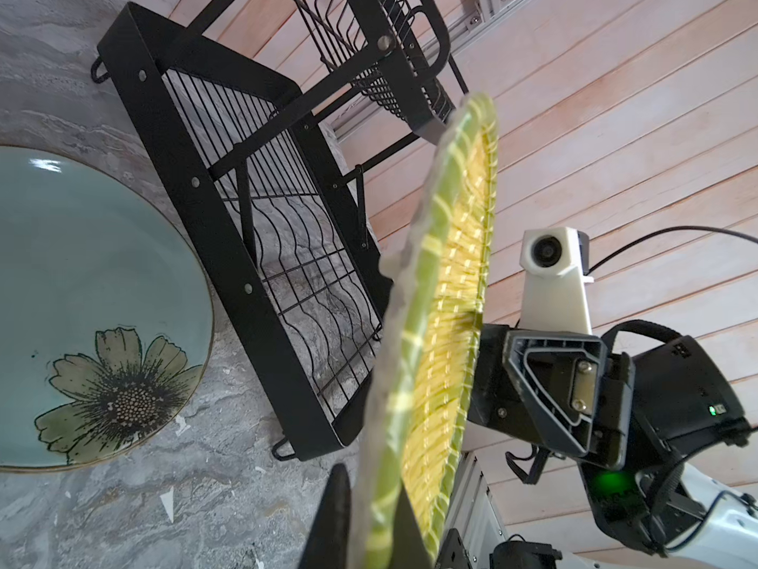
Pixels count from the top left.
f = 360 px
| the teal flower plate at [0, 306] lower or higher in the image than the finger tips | Higher. |
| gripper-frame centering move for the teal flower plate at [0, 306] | Left by 21.6 cm / down by 2.4 cm. |
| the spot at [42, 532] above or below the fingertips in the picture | Below. |
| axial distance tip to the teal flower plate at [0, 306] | 12.7 cm. |
